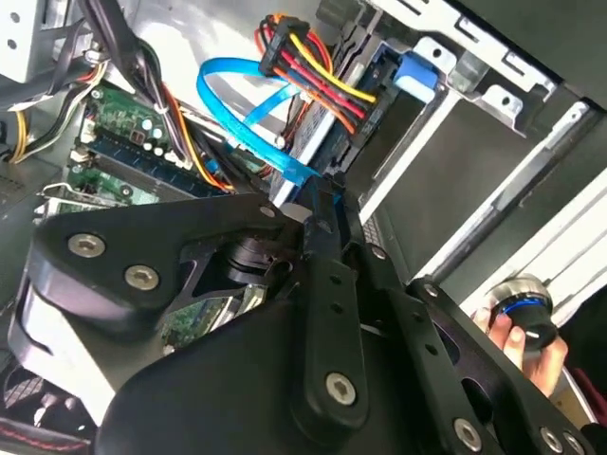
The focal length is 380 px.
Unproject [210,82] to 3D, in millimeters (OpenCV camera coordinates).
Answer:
(-74, -115, 302)

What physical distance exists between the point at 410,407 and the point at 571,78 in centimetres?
13.0

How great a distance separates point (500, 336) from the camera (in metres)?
0.39

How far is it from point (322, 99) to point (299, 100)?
10.1cm

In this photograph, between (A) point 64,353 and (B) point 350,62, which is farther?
(B) point 350,62

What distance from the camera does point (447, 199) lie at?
0.23 meters

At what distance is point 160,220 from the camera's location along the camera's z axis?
8.6cm

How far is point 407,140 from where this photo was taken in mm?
167

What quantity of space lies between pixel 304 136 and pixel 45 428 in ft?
0.99

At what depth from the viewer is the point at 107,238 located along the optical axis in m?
0.07

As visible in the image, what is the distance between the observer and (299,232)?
116 millimetres

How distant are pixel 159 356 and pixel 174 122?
0.684 ft

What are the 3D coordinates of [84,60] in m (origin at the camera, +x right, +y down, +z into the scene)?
(-0.146, -0.112, 0.251)

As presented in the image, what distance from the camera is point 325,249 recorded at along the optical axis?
107mm

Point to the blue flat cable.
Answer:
(225, 116)

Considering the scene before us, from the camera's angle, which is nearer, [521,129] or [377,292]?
[377,292]

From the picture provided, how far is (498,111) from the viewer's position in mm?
157

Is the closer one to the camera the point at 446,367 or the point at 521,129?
the point at 446,367
